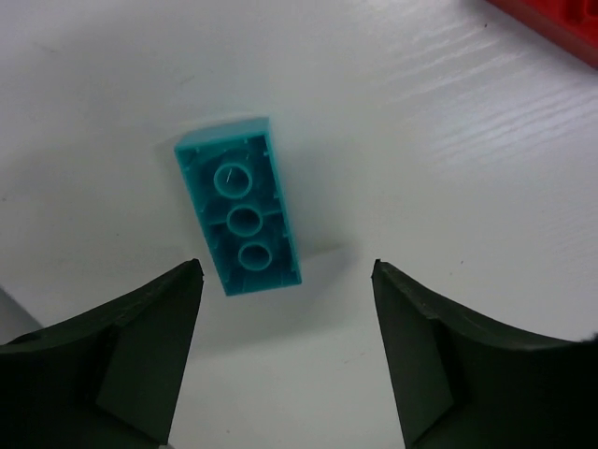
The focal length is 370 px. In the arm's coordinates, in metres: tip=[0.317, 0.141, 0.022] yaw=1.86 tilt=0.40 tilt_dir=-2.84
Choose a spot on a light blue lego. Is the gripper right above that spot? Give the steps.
Light blue lego: at (238, 217)
Going straight down, the gripper lands at: (285, 270)
Gap right in the image ~ -0.017 m
Gap up in the image ~ 0.025 m
Image right, in the arm's axes = (cos(yaw), sin(yaw)) = (cos(1.86), sin(1.86)) = (-0.285, 0.958)
Image up, in the arm's axes = (-sin(yaw), cos(yaw)) = (-0.958, -0.285)
Move = gap right * image right + gap up * image up = -0.017 * (-0.285, 0.958) + 0.025 * (-0.958, -0.285) = (-0.019, -0.023) m
Goal = tip + move = (0.317, 0.141) + (-0.019, -0.023) = (0.298, 0.118) m
Distance to move = sqrt((-0.019)**2 + (-0.023)**2) = 0.030 m
Lined up (within 0.02 m)? 0.030 >= 0.02, so no
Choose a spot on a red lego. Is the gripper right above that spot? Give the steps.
Red lego: at (551, 23)
Going straight down, the gripper lands at: (285, 270)
Gap right in the image ~ 0.084 m
Gap up in the image ~ 0.088 m
Image right, in the arm's axes = (cos(yaw), sin(yaw)) = (cos(1.86), sin(1.86)) = (-0.285, 0.958)
Image up, in the arm's axes = (-sin(yaw), cos(yaw)) = (-0.958, -0.285)
Move = gap right * image right + gap up * image up = 0.084 * (-0.285, 0.958) + 0.088 * (-0.958, -0.285) = (-0.108, 0.055) m
Goal = tip + move = (0.317, 0.141) + (-0.108, 0.055) = (0.209, 0.196) m
Distance to move = sqrt((-0.108)**2 + 0.055**2) = 0.121 m
Lined up (within 0.02 m)? 0.121 >= 0.02, so no
